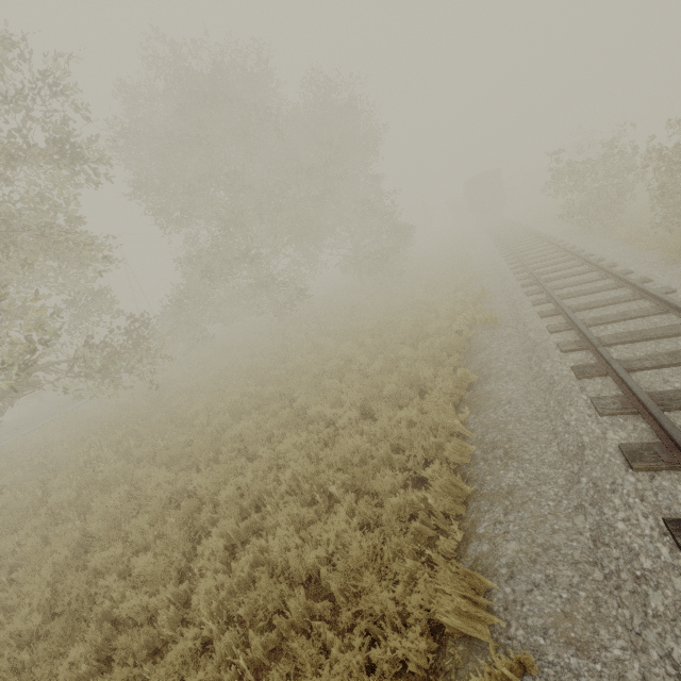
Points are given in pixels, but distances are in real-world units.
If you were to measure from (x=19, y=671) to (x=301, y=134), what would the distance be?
23.0 m

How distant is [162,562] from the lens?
4922mm

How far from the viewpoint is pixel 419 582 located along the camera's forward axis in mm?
3562

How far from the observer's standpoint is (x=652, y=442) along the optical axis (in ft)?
12.5

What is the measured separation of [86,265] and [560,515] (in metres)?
10.1

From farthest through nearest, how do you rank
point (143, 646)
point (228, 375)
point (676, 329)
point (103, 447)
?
point (228, 375) → point (103, 447) → point (676, 329) → point (143, 646)

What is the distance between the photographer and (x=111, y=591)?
5.15 meters

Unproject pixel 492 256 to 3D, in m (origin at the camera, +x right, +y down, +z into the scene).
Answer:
(7.93, -4.37, 17.80)

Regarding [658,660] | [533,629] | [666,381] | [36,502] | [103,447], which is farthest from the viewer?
[103,447]

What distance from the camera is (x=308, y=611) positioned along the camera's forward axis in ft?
13.1

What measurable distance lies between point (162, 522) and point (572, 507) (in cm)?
644

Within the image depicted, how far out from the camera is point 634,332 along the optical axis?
19.9 ft

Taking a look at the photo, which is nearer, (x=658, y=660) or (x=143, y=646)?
(x=658, y=660)

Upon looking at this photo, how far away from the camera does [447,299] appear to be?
13.2 metres

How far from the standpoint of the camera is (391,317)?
43.1 feet

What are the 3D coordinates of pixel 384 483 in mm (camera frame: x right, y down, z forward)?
(683, 2215, 5270)

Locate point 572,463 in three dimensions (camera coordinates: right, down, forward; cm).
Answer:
(279, 147, 409)

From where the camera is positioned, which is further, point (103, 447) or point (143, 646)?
point (103, 447)

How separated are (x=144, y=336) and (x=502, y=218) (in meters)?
32.7

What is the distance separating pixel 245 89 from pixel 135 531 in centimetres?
1938

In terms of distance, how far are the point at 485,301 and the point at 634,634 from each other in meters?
9.81

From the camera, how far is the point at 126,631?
4602mm

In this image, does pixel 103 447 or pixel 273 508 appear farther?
pixel 103 447
